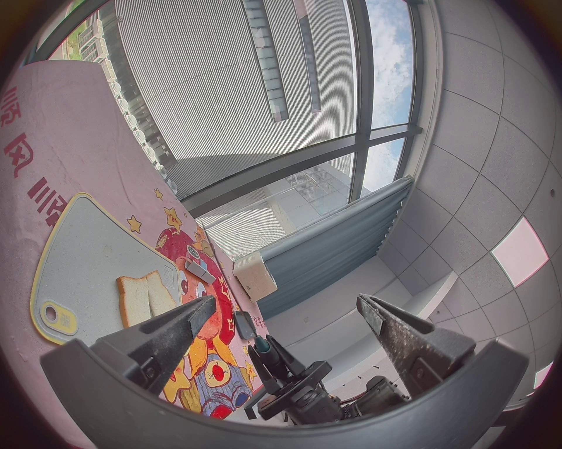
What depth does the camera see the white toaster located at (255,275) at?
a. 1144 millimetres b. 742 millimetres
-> b
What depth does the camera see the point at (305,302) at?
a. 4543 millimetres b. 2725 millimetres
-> b
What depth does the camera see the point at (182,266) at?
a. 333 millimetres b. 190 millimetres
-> a
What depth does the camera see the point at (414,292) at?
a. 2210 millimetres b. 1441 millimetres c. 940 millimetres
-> a
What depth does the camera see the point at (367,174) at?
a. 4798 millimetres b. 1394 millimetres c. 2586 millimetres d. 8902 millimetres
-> b
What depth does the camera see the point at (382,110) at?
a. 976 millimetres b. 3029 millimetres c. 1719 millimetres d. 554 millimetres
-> a
